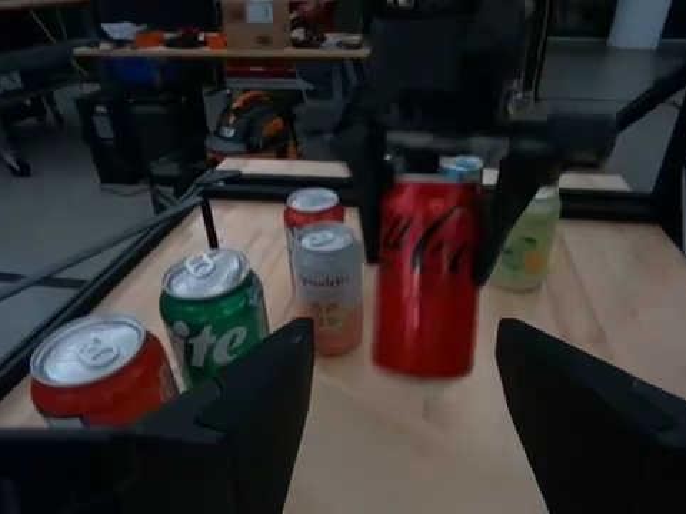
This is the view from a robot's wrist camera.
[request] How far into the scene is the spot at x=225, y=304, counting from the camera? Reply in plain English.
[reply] It's about 0.292 m away.
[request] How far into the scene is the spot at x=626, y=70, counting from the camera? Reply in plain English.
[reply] About 4.512 m from the camera.
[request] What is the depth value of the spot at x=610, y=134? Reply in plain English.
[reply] Somewhere near 0.224 m.
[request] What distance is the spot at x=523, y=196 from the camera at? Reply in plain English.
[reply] 0.248 m, roughly.
